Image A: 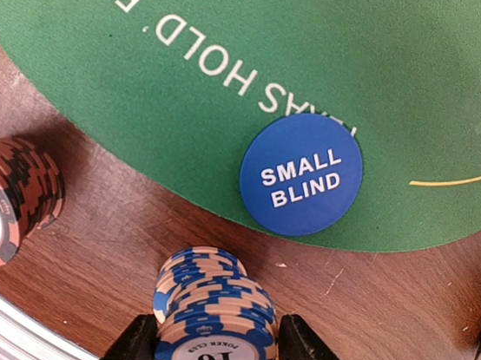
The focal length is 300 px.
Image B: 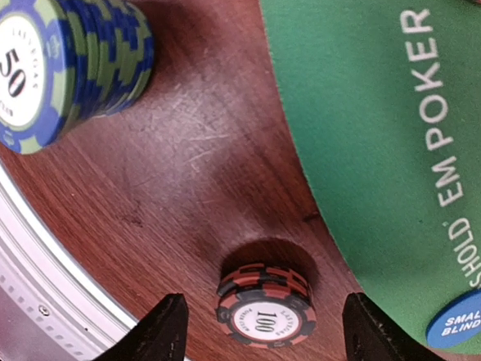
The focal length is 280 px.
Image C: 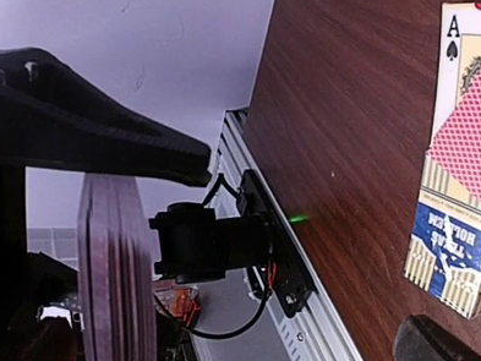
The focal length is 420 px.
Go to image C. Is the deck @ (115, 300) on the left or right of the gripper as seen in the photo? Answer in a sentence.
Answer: The deck @ (115, 300) lies to the gripper's left.
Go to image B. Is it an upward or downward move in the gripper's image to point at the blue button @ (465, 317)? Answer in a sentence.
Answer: In my own camera frame, to point at the blue button @ (465, 317) I have to go down.
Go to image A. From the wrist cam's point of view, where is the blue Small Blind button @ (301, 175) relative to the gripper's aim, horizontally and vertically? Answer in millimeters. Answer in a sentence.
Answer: For a straight-on approach to the blue Small Blind button @ (301, 175), shift the end effector 30 millimetres to the right and 45 millimetres up.
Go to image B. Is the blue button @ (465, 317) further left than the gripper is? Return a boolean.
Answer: false
